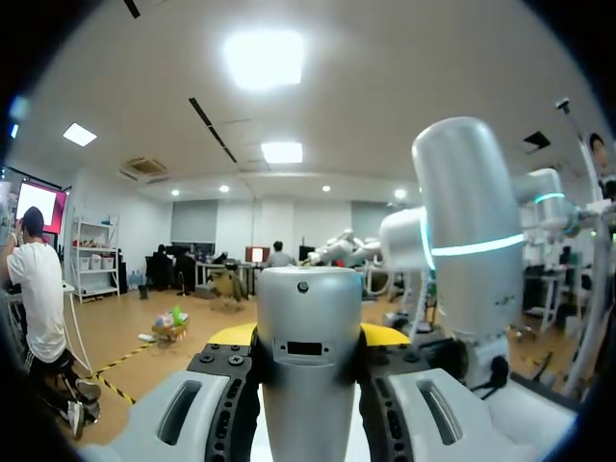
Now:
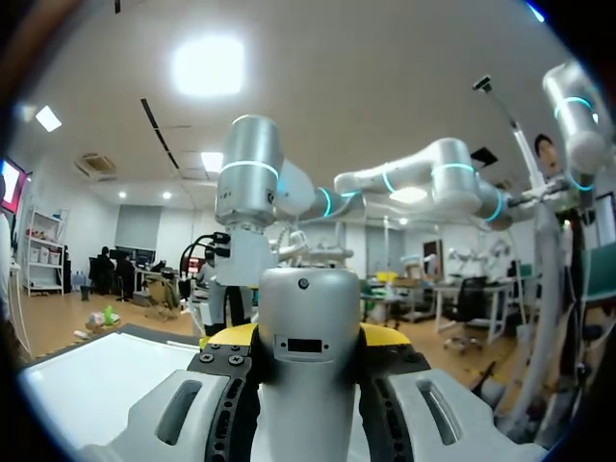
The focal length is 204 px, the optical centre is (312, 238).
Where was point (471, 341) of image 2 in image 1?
[526, 329]
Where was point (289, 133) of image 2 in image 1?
[354, 120]
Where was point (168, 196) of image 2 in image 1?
[226, 189]
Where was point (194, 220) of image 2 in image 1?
[255, 210]
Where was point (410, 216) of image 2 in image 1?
hidden
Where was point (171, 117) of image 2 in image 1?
[226, 114]
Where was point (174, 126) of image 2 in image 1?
[230, 121]
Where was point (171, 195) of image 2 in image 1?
[229, 188]
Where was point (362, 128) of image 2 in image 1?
[427, 114]
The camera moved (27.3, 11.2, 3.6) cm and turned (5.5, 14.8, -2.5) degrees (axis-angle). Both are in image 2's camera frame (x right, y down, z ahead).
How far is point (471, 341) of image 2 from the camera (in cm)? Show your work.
Match in image 1: (526, 329)
Lens distortion: too large to triangulate
Estimated depth ≈ 173.2 cm
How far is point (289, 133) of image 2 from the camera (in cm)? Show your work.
Match in image 1: (354, 120)
Lens distortion: too large to triangulate
Estimated depth ≈ 230.9 cm
